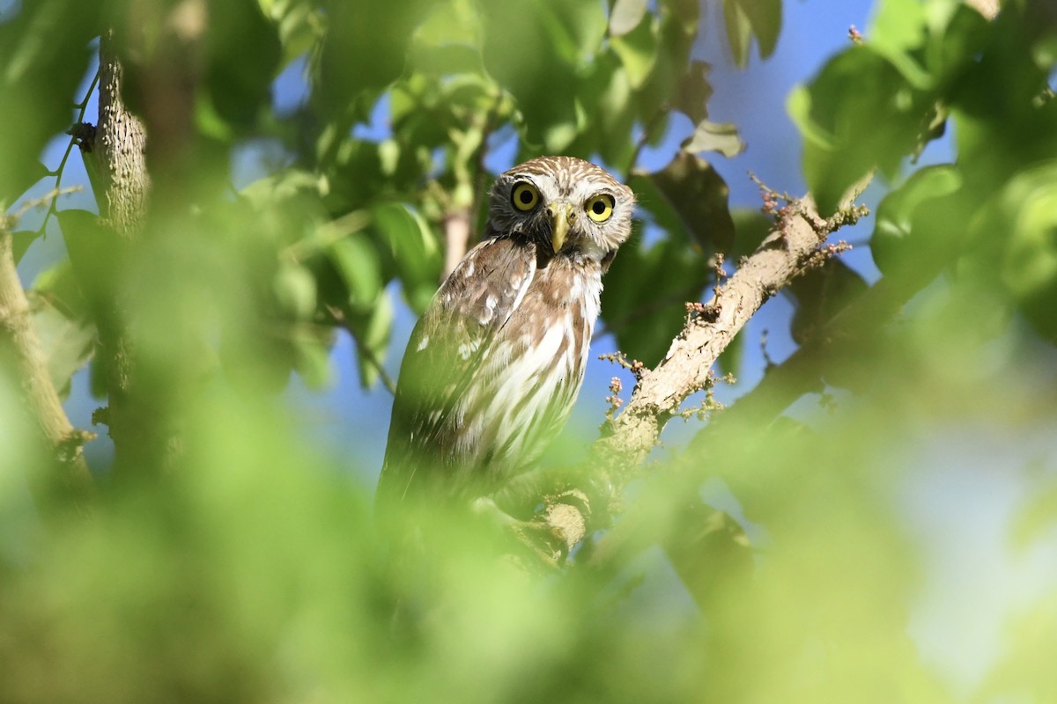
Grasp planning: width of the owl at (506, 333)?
2.6 inches
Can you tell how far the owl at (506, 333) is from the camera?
22.9 inches
